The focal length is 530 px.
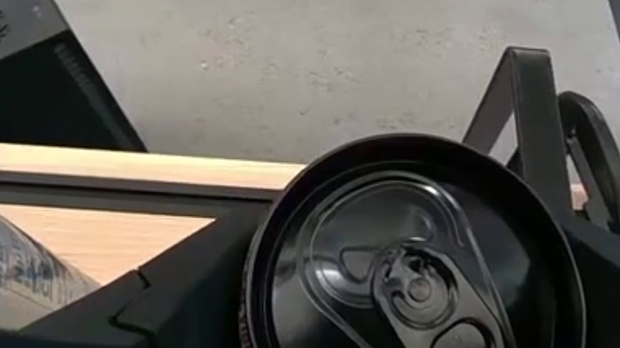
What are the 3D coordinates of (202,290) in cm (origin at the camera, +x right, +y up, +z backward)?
(-1.5, -1.6, -7.8)

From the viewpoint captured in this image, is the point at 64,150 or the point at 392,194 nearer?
the point at 392,194

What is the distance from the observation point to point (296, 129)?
1250 mm

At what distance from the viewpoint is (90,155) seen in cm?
29.5

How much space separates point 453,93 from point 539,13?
369 mm

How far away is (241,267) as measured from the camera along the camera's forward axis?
3.69 inches

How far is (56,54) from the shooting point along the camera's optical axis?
637 mm

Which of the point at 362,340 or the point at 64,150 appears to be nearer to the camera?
the point at 362,340

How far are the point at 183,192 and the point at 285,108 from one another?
3.337 ft

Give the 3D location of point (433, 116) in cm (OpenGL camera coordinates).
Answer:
(29.6, 13.8, -123.3)

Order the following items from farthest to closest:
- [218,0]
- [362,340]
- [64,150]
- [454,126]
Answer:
[218,0]
[454,126]
[64,150]
[362,340]

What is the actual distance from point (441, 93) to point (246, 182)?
105.5 centimetres

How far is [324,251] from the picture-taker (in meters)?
0.086

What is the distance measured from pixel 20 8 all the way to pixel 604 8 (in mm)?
1364

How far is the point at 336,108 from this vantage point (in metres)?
1.268

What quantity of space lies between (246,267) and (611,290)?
0.184 feet

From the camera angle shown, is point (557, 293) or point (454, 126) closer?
point (557, 293)

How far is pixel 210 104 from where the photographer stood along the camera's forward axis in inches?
51.25

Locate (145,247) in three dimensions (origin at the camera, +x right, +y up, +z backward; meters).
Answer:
(-0.077, -0.035, -0.261)

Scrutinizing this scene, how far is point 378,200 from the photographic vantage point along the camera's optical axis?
0.291 feet

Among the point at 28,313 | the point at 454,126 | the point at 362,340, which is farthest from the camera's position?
the point at 454,126

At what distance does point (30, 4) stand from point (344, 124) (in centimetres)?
73.7

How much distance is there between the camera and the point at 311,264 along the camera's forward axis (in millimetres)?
85
